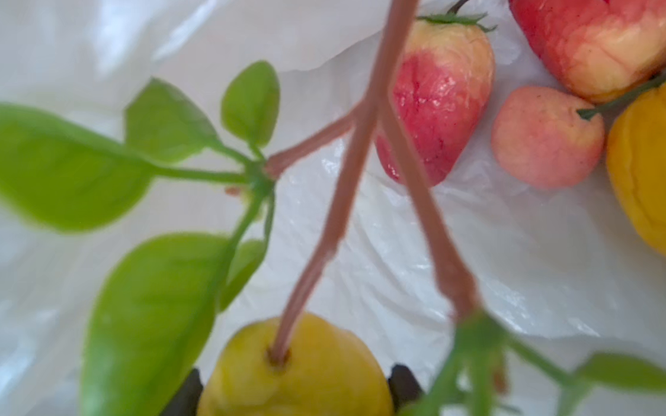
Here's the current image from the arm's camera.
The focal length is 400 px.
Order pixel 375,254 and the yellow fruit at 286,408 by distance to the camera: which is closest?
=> Looks like the yellow fruit at 286,408.
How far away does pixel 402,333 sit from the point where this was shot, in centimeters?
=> Its depth is about 19.6 centimeters.
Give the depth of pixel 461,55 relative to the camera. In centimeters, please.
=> I'd estimate 16.8 centimeters.
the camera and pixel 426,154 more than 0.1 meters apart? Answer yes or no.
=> yes
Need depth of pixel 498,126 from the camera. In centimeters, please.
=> Looks like 16.6 centimeters.
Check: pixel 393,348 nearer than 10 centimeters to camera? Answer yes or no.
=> no
